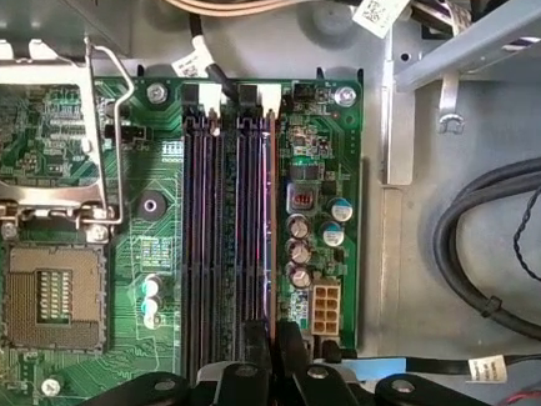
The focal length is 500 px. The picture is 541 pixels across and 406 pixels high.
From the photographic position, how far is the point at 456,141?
0.21 m

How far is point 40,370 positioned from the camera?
7.60 inches

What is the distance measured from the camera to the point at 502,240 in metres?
0.21

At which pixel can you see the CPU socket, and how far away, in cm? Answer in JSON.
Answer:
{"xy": [55, 296], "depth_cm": 19.0}

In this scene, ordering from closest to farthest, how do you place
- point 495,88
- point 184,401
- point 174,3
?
point 184,401
point 174,3
point 495,88

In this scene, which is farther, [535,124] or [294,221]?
[535,124]

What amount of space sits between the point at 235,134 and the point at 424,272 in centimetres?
9.8

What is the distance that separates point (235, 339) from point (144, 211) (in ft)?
0.20

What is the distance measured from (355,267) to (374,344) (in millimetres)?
37

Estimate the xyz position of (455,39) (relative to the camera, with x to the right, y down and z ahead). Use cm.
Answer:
(4.9, -4.4, 13.4)

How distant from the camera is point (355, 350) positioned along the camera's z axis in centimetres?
19.9

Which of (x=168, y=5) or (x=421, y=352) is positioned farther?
(x=421, y=352)

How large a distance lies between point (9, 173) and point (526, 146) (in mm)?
208

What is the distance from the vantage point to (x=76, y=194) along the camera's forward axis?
7.18 inches

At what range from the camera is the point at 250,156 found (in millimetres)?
184

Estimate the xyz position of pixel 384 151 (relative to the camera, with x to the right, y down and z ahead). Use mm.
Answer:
(45, -20, 199)

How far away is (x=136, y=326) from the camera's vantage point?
7.61 inches

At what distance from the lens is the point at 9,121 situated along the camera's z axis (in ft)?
0.61
